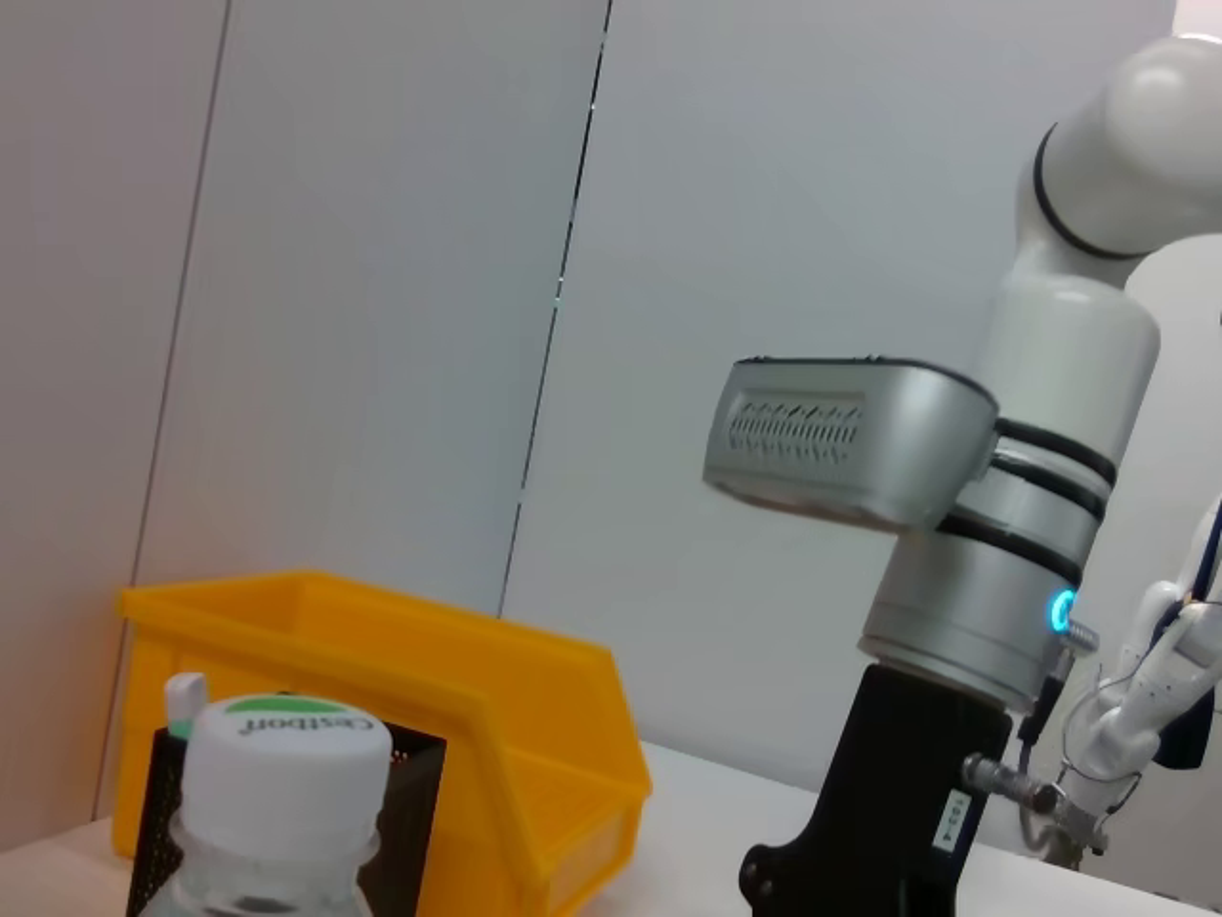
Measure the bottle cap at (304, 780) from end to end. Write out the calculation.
Actual size ≈ 3.1 cm
Opposite edges: (186, 764), (385, 792)
Apparent size = √((385 − 186)² + (792 − 764)²) = 201 px
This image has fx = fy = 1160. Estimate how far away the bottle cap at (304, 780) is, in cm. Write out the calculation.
Distance = focal length × actual size / apparent size = 1160 × 3.1 / 201 = 17.9 cm
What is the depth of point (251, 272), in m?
0.605
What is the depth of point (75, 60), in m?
0.484
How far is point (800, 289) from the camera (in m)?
0.872
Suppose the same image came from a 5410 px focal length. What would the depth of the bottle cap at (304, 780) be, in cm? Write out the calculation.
Distance = focal length × actual size / apparent size = 5410 × 3.1 / 201 = 83.4 cm
